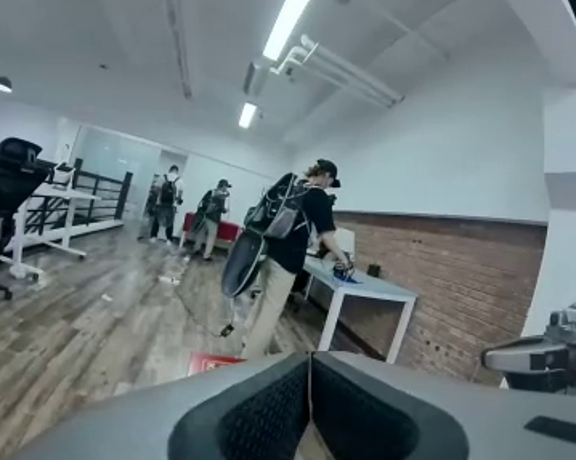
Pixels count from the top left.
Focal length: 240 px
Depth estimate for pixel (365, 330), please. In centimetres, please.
roughly 229.3 cm

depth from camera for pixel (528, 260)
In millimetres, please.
roughly 1056 mm

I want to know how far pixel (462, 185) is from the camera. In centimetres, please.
roughly 153.3 cm

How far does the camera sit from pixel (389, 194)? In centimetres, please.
roughly 232.8 cm

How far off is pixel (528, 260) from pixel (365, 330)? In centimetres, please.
roughly 164.1 cm

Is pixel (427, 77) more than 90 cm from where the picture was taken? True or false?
true

